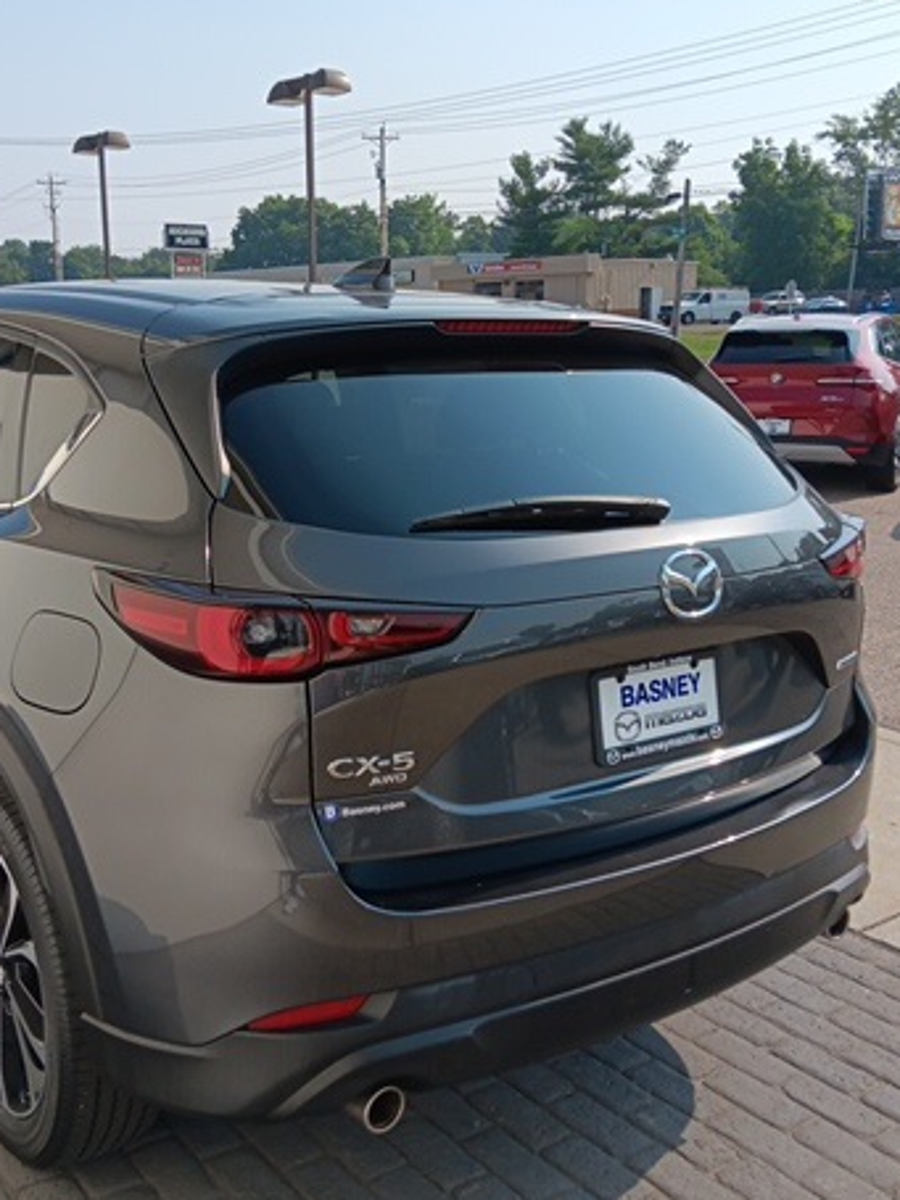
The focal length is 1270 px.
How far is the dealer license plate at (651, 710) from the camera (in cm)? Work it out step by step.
Edge pixels: (597, 720), (718, 694)
Real size ≈ 20.8 cm
Size in pixels = √((718 - 597)² + (720 - 694)²) = 124 px
Depth = focal length · real size / size in pixels = 1270 · 20.8 / 124 = 213.0 cm
